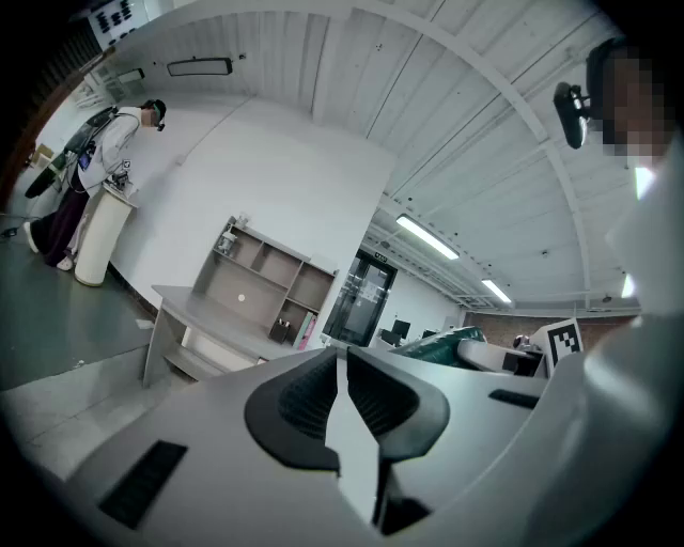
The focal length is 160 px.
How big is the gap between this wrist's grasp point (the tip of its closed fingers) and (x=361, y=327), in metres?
3.90

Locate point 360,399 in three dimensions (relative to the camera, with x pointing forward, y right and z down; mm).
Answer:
(86, 12, 81)

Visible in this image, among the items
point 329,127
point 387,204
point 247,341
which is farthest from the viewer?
point 387,204

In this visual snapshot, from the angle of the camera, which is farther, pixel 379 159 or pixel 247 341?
pixel 379 159

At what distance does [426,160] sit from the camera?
59.93 inches

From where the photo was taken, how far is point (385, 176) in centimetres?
152.1

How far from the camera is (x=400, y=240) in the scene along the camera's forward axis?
3118mm

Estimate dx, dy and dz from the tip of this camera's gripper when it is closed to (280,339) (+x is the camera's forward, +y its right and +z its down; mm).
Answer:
(830, -391, 376)

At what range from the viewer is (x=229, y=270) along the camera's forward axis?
41.93 inches

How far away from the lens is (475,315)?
4.32 meters

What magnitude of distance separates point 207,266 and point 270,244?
497 millimetres

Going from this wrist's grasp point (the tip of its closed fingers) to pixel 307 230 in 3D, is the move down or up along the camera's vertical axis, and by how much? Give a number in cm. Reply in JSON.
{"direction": "up", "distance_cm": 38.4}

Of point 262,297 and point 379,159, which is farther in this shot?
point 379,159

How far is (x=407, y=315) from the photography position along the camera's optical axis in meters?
4.14

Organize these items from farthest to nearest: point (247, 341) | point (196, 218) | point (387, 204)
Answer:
point (387, 204)
point (196, 218)
point (247, 341)

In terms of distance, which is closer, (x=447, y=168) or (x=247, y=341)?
(x=247, y=341)

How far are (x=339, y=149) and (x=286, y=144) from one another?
53.2 centimetres

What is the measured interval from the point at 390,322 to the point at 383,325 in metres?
0.23

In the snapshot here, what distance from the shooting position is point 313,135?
1389mm

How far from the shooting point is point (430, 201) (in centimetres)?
204.9

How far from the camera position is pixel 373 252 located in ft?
12.46

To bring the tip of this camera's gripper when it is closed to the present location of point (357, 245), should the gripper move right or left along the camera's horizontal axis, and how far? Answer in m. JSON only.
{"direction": "right", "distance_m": 0.129}

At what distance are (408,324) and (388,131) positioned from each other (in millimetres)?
3338

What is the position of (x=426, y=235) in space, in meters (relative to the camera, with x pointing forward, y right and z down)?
(2.063, 1.195, -0.501)

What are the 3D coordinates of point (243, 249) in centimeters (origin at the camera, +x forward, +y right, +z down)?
(111.8, -75.0, -16.9)

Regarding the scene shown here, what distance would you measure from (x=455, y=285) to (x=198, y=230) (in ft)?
16.48

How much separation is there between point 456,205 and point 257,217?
2440 millimetres
